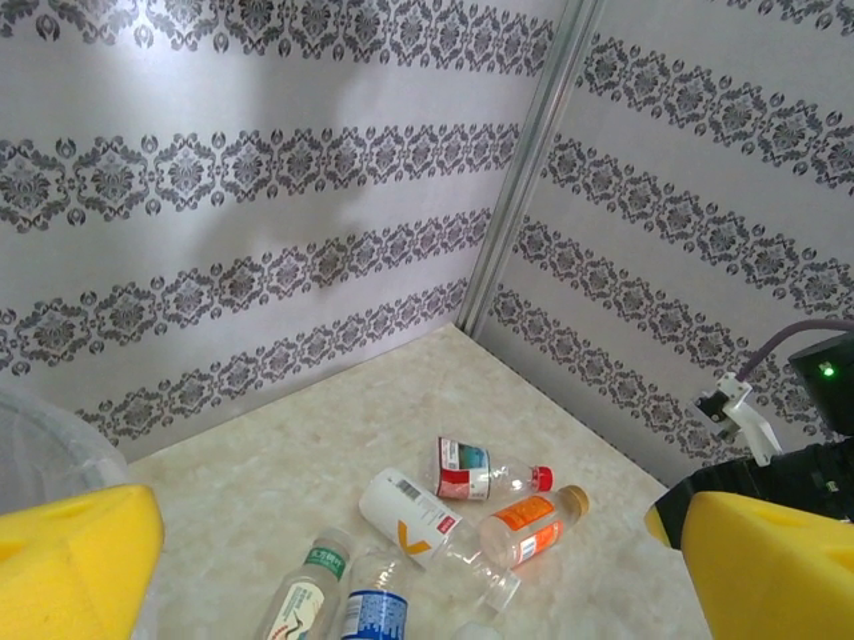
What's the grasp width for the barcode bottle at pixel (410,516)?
About 64 mm
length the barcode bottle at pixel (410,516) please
About 187 mm
